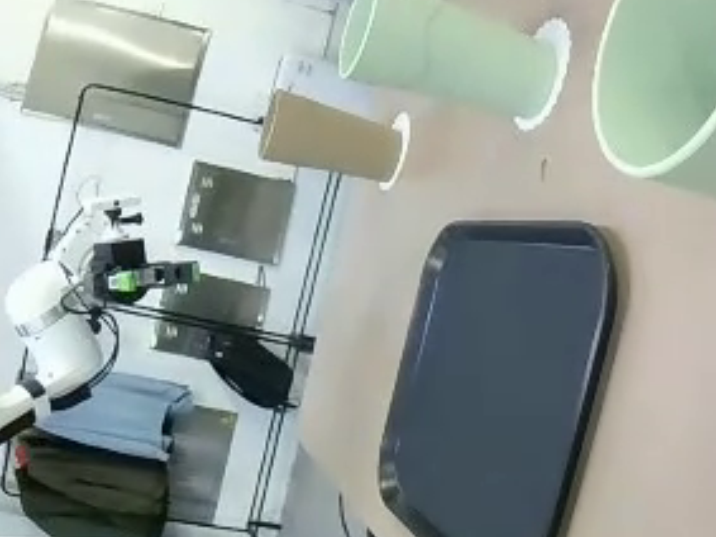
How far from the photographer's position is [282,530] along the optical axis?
4.376 metres

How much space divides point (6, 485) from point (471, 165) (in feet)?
12.520

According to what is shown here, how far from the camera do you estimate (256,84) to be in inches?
168.78

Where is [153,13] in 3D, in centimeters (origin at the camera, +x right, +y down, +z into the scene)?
(-94.2, -120.7, 415.1)

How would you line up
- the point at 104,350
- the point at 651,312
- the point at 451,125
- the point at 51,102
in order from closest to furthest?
1. the point at 651,312
2. the point at 451,125
3. the point at 104,350
4. the point at 51,102

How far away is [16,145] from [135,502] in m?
1.717

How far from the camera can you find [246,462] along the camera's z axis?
14.192ft

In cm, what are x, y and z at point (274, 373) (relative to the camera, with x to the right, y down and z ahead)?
(-38.1, 47.8, 418.6)

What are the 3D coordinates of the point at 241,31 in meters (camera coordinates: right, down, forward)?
(-0.541, -1.131, 4.270)

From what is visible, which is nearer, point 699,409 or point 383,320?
point 699,409

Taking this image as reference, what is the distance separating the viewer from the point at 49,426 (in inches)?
152.91

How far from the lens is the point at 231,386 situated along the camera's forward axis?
4.136 meters

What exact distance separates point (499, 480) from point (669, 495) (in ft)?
0.651

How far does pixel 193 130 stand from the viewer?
13.788 feet

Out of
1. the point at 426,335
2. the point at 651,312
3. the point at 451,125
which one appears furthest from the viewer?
the point at 451,125

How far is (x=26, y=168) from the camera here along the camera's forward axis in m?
4.000

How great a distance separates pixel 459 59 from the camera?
684 mm

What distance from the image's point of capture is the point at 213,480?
428.7 centimetres

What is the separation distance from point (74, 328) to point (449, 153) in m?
0.607

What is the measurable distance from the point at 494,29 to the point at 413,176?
0.320m

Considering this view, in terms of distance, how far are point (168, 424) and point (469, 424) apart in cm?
355.8

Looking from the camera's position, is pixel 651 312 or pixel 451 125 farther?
pixel 451 125
